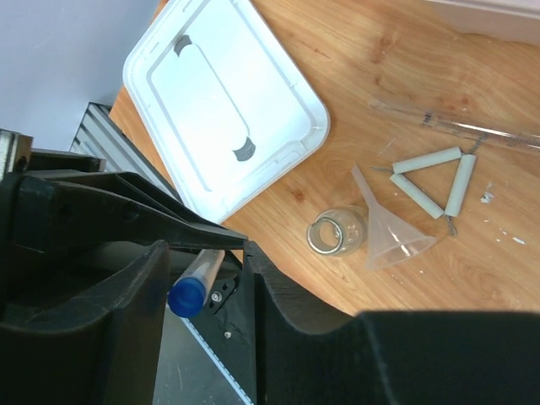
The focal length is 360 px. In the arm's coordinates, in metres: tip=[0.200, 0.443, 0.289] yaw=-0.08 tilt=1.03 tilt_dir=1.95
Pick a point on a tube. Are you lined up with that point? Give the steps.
Tube: pixel (189, 294)
Spot straight below the gripper: (359, 224)
Error right in the image ~ 0.009 m (as if seen from straight overhead; perspective puts the point's pixel left of the landing spot)
Error up in the image ~ -0.014 m
Image right, in the arm's axes = (cos(yaw), sin(yaw)) = (cos(-0.08), sin(-0.08)) = (0.997, -0.080)
Image up, in the arm's axes = (-sin(yaw), cos(yaw)) = (0.080, 0.997)
Move = error right * image right + error up * image up = 0.009 * (0.997, -0.080) + (-0.014) * (0.080, 0.997) = (0.008, -0.015) m
Goal = tip + move = (0.200, 0.443) + (0.008, -0.015) = (0.208, 0.428) m
Distance to move = sqrt(0.008**2 + (-0.015)**2) = 0.017 m
Lined up (within 0.02 m)? 0.017 < 0.02, so yes
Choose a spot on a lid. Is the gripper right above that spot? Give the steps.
Lid: pixel (224, 101)
Spot straight below the gripper: (359, 224)
Error right in the image ~ -0.176 m
Error up in the image ~ 0.147 m
Image right, in the arm's axes = (cos(yaw), sin(yaw)) = (cos(-0.08), sin(-0.08)) = (0.997, -0.080)
Image up, in the arm's axes = (-sin(yaw), cos(yaw)) = (0.080, 0.997)
Move = error right * image right + error up * image up = -0.176 * (0.997, -0.080) + 0.147 * (0.080, 0.997) = (-0.164, 0.161) m
Goal = tip + move = (0.200, 0.443) + (-0.164, 0.161) = (0.036, 0.604) m
Distance to move = sqrt((-0.164)**2 + 0.161**2) = 0.230 m
Lined up (within 0.02 m)? 0.230 >= 0.02, so no
